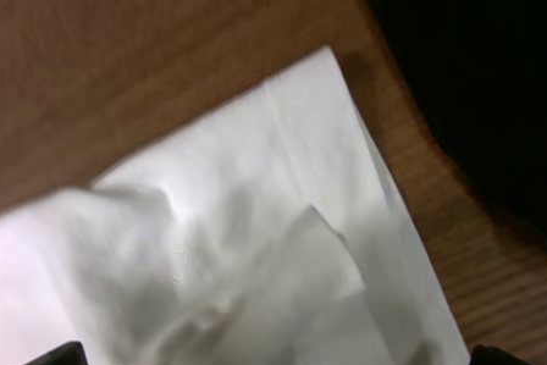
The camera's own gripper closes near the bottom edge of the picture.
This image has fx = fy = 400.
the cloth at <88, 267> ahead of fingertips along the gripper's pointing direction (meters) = 0.06
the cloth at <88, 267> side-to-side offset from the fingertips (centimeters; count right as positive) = -8
